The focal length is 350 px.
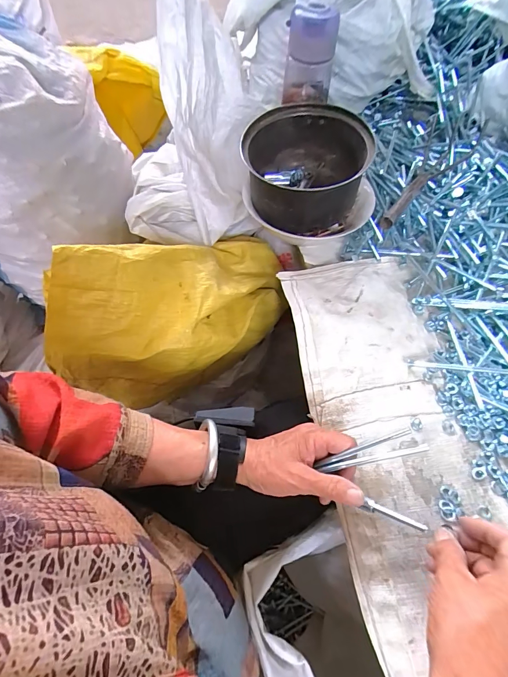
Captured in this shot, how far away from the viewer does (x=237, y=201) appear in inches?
23.42

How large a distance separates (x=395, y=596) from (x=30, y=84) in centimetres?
67.3

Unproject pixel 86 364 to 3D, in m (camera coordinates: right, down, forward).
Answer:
(-0.221, 0.034, 0.456)

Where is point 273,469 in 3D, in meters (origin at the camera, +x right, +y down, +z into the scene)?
(0.019, 0.128, 0.338)

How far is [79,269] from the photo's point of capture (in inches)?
15.14

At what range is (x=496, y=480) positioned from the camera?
37.3 cm

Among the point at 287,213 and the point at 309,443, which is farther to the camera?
the point at 287,213

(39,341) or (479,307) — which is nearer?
(479,307)

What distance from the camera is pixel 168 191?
554mm

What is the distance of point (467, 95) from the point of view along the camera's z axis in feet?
2.376

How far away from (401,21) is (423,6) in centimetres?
21.9

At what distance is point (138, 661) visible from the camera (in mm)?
189

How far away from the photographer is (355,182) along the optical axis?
44.7cm

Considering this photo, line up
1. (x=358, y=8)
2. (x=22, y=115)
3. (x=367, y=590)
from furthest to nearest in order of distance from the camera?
(x=358, y=8) → (x=22, y=115) → (x=367, y=590)

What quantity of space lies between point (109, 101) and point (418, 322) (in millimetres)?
809

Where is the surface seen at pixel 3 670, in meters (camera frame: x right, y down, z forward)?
(-0.107, 0.142, 0.148)

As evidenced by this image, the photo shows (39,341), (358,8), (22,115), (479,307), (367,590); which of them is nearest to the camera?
(367,590)

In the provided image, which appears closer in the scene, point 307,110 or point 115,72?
point 307,110

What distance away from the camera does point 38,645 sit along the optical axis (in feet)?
0.519

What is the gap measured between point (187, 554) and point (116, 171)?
1.695ft

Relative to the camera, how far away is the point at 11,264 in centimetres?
53.5

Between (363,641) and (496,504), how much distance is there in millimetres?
340

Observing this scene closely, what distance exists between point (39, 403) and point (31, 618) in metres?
0.182
